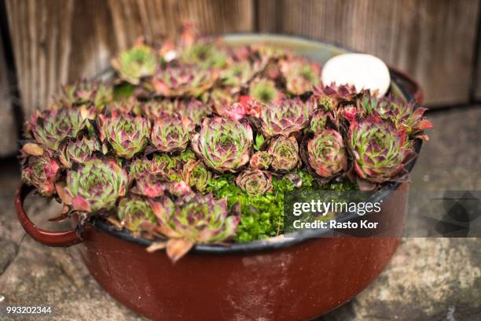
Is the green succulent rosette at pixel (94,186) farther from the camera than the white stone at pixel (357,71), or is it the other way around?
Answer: white stone
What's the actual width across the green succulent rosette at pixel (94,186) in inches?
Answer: 2.0
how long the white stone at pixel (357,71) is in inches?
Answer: 2.3
